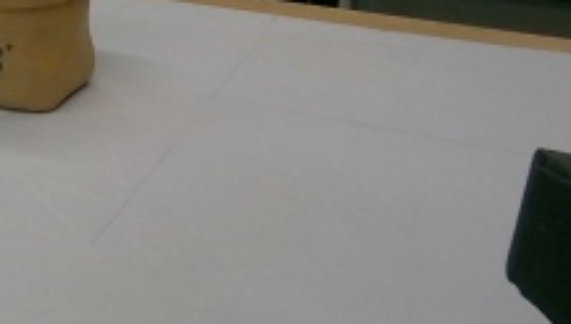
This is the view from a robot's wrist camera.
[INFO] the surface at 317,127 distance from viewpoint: 12.2 inches
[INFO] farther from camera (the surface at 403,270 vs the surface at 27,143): The surface at 27,143
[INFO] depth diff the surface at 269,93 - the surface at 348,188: 2.9 inches
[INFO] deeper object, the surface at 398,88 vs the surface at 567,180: The surface at 398,88
